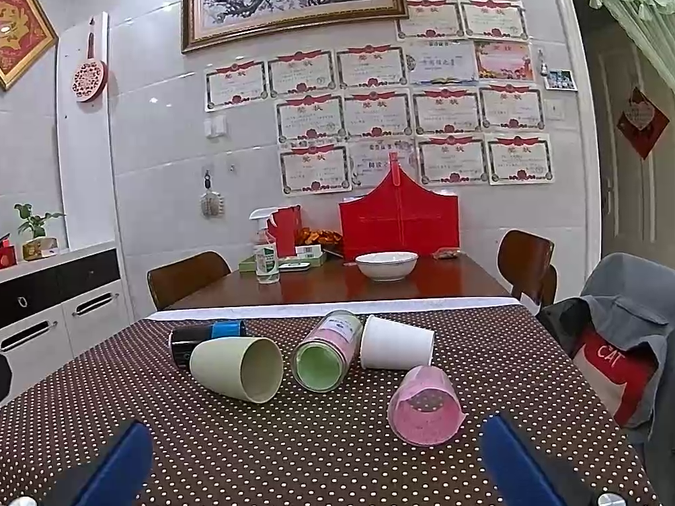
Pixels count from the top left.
### The white bowl or the pink label, farther from camera?
the white bowl

### Which is the more distant of the white cup near column 396, row 343 and the red box?
the red box

### What is the true length of the white cup near column 396, row 343, not its size in pixels? A rough figure will do.
4 in

### What's the camera depth reading for the pale green cup near column 238, row 369? A rough figure will do.
18 in

